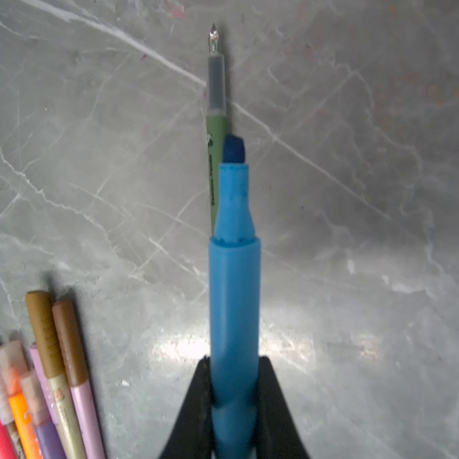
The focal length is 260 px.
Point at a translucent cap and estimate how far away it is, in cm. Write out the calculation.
Pixel: (9, 354)
Edge pixels: (6, 344), (21, 390)
Apparent size = √((21 − 6)² + (390 − 344)²) = 48 px
True size ≈ 3.6 cm
Depth = focal length × true size / apparent size = 260 × 3.6 / 48 = 19.5 cm
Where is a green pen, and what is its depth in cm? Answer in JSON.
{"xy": [220, 110], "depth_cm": 14.7}
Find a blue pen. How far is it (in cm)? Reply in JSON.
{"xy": [235, 370], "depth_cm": 6.7}
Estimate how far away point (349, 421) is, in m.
0.155
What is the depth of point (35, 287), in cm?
19.8
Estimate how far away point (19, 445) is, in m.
0.209
